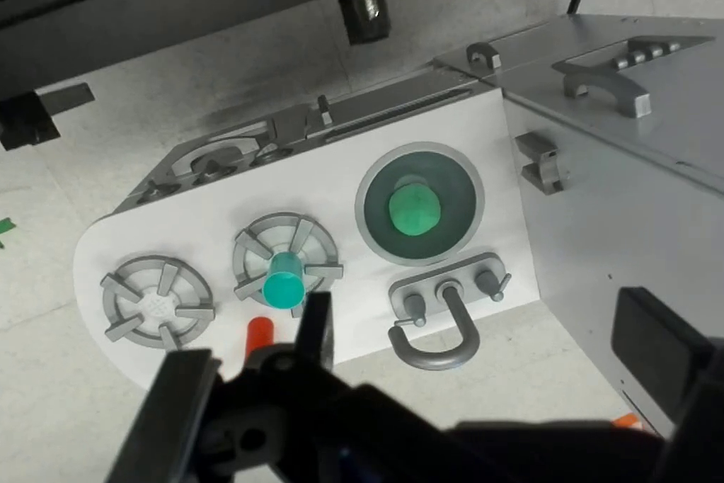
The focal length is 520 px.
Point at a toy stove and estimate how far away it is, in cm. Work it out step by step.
Position in the image: (346, 197)
Edges: (76, 288), (520, 203)
Apparent size = sqrt((520 - 76)**2 + (288 - 203)**2) = 452 px
Real size ~ 55.8 cm
Depth = focal length * real size / apparent size = 520 * 55.8 / 452 = 64.2 cm
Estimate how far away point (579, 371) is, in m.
1.328
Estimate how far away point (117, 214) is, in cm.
60.0
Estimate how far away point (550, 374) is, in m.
1.322
